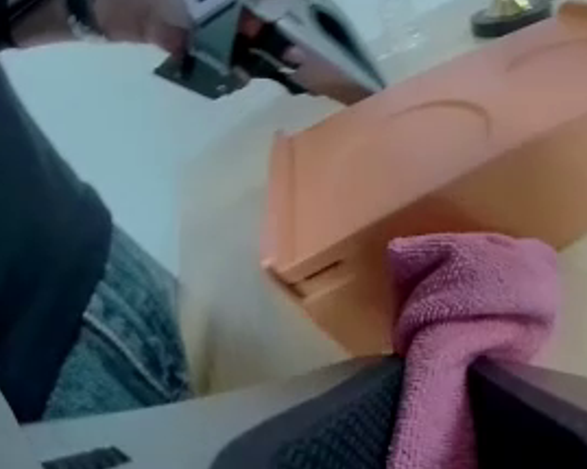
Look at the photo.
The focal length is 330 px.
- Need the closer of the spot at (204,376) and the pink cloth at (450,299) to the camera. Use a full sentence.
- Weighing the spot at (204,376) against the pink cloth at (450,299) for camera distance, the nearer is the pink cloth at (450,299).
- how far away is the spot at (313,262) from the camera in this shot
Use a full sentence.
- The depth at the spot at (313,262) is 12.3 centimeters.
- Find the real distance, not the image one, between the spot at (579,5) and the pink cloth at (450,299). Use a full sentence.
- The pink cloth at (450,299) lies at a distance from the spot at (579,5) of about 23.5 centimeters.
